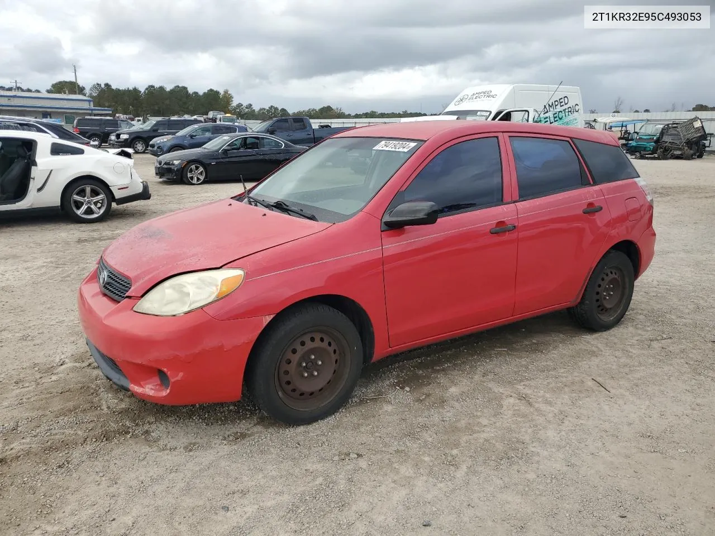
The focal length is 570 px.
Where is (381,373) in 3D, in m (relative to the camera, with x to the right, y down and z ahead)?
(0.17, 0.73, 3.92)

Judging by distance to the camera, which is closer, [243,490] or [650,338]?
[243,490]

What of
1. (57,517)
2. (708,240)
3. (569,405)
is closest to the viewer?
(57,517)

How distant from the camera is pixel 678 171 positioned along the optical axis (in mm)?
20969

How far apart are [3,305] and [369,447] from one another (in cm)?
404

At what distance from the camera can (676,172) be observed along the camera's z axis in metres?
20.5

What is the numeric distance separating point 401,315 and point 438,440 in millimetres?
761

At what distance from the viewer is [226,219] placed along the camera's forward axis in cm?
366

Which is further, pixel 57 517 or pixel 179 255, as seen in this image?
pixel 179 255

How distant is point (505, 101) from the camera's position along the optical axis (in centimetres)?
1642

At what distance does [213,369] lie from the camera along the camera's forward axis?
289 centimetres

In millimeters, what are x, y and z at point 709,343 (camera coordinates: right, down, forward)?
(2794, 597, 4531)

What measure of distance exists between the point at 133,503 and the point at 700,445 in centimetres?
292

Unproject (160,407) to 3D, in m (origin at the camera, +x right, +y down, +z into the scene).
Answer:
(-1.18, 0.84, 3.42)

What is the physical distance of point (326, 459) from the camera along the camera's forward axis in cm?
292

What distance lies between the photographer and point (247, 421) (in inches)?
129

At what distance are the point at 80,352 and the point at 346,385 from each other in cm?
216

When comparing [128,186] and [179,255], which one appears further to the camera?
[128,186]

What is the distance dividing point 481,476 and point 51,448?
2.22 metres

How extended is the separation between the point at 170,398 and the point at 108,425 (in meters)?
0.57

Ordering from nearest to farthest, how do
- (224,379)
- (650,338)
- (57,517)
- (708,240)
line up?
(57,517)
(224,379)
(650,338)
(708,240)

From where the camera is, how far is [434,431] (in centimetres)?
319

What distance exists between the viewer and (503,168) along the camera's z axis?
3.93m
